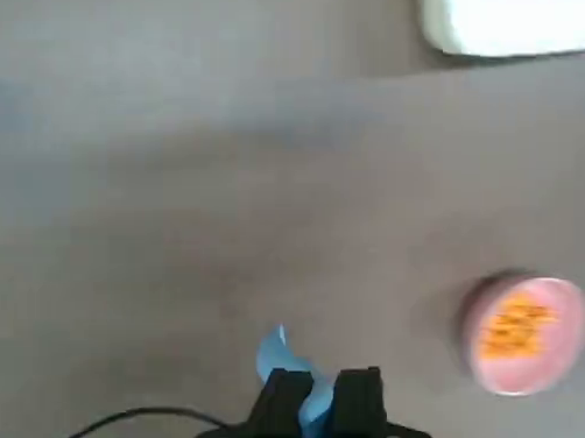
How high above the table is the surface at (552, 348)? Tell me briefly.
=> Measured up from the table, the surface at (552, 348) is at 4 cm.
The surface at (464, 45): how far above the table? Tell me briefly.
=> Relative to the table, the height of the surface at (464, 45) is 7 cm.
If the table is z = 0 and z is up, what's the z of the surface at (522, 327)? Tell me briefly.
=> The surface at (522, 327) is 3 cm above the table.
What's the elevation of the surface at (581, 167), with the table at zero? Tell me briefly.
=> Relative to the table, the height of the surface at (581, 167) is 0 cm.
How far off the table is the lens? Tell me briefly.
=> The lens's height over the table is 37 cm.
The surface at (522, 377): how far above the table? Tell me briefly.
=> Relative to the table, the height of the surface at (522, 377) is 4 cm.
